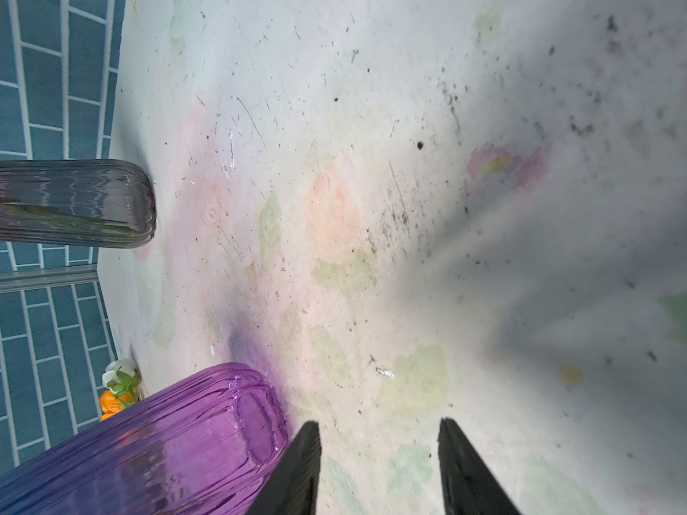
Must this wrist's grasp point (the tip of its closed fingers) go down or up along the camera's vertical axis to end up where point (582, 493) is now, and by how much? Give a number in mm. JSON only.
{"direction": "down", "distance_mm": 23}

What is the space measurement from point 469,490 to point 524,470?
6.4 centimetres

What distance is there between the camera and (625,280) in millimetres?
79

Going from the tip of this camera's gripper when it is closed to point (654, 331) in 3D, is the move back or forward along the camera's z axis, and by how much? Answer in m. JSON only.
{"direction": "back", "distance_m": 0.018}

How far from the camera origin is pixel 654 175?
0.240 ft

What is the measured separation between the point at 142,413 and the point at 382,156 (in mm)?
220

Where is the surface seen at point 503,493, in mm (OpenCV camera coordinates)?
(36, 49, 60)

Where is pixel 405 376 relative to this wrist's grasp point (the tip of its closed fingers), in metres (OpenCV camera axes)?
(0.021, 0.002, 0.047)

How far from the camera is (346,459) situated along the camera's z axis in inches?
6.96

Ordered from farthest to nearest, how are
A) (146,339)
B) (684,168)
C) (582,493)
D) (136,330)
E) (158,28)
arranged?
1. (136,330)
2. (146,339)
3. (158,28)
4. (582,493)
5. (684,168)

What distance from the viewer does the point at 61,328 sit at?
0.738 metres

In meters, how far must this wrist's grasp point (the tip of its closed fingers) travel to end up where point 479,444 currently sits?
0.056

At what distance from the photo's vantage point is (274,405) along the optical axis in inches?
8.75

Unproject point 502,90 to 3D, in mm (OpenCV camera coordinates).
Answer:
(56, -55, 99)

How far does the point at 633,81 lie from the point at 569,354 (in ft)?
0.256

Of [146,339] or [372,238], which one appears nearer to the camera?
[372,238]

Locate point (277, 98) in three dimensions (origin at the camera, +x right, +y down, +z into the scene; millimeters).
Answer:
(-41, -94, 191)

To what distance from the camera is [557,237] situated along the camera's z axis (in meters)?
0.090

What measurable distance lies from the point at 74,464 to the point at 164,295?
0.253 metres

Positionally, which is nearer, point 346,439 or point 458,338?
point 458,338

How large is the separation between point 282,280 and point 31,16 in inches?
19.34

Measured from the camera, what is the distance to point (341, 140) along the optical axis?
15.5cm

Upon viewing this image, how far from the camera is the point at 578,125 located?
0.276ft

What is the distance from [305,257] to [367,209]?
5.8cm

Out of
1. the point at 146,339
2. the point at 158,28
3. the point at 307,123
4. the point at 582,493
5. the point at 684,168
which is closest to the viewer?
the point at 684,168

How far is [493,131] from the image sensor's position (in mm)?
102

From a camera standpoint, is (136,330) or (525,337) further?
(136,330)
